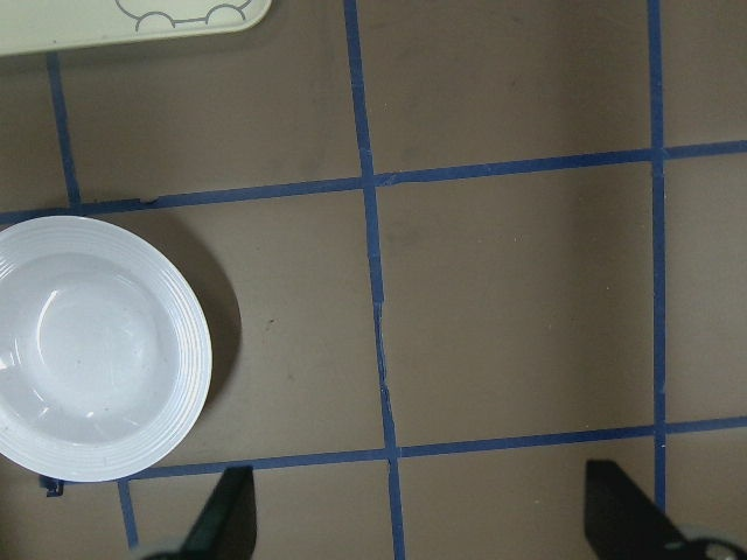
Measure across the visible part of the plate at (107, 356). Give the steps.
Physical size ≈ 21.8 cm
Edges: (105, 223), (105, 480)
Size in the image = 480 − 223 = 257 px
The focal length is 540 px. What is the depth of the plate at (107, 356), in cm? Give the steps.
Distance from the camera = focal length × physical size / size in the image = 540 × 21.8 / 257 = 45.8 cm
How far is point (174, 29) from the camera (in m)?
0.42
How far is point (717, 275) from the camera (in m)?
0.46
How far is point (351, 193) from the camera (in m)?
0.45
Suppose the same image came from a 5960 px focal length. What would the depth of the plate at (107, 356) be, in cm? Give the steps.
Distance from the camera = focal length × physical size / size in the image = 5960 × 21.8 / 257 = 505.6 cm
